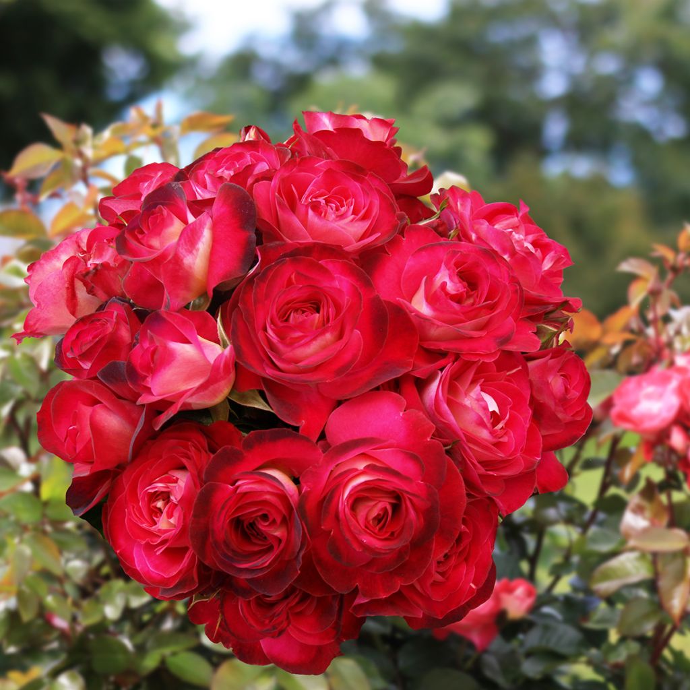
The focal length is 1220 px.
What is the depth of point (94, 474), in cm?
56.9
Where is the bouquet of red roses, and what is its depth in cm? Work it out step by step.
Position in the image: (306, 385)
Edges: (33, 303), (563, 468)
Apparent span = sqrt((563 - 33)^2 + (468 - 303)^2) = 555 px
Real span: about 25.1 cm
Depth = focal length * real span / apparent span = 1220 * 25.1 / 555 = 55.2 cm
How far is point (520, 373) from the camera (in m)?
0.579
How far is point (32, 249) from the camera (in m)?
0.939
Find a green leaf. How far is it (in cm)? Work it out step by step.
Position in the image: (621, 573)
Edges: (591, 585), (651, 559)
Apparent span = sqrt((651 - 591)^2 + (585 - 559)^2) = 65 px
Real span: about 4.6 cm
Depth = focal length * real span / apparent span = 1220 * 4.6 / 65 = 86.3 cm
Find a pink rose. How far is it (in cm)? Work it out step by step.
Position in the image: (315, 333)
Edges: (239, 286), (389, 379)
Apparent span = sqrt((389 - 239)^2 + (379 - 286)^2) = 176 px
Real span: about 7.6 cm
Depth = focal length * real span / apparent span = 1220 * 7.6 / 176 = 52.7 cm
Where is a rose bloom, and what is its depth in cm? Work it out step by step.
Position in the image: (376, 498)
Edges: (362, 614), (393, 393)
Apparent span = sqrt((393 - 362)^2 + (614 - 393)^2) = 223 px
Real span: about 9.5 cm
Depth = focal length * real span / apparent span = 1220 * 9.5 / 223 = 52.0 cm
